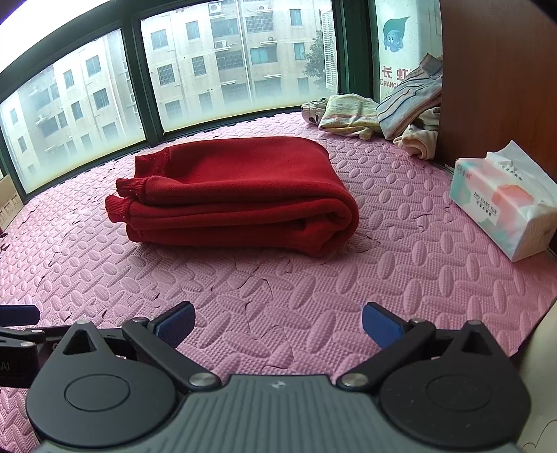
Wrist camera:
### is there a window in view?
Yes, there are large window panes along the back.

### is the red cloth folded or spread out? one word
Folded

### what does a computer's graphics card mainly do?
It renders images and handles highly parallel calculations.

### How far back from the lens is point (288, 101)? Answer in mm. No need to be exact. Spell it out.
Seven hundred fifteen millimetres.

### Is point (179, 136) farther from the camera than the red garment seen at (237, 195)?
Yes.

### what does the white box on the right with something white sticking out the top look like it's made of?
It looks like thin cardboard.

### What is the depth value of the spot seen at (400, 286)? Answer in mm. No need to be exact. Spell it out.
One hundred eighty-three millimetres.

